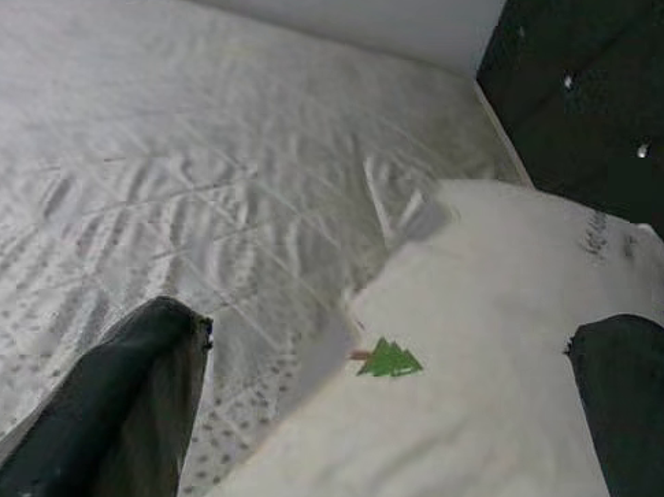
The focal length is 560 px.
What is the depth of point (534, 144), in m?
1.014
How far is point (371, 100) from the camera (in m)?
1.083
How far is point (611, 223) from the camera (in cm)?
63.3
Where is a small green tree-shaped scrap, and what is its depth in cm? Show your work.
Pixel: (388, 359)
Edge pixels: (349, 357), (416, 357)
Apparent size = 416 - 349 = 67 px
True size: about 5.2 cm
Distance = focal length * true size / apparent size = 560 * 5.2 / 67 = 43.5 cm
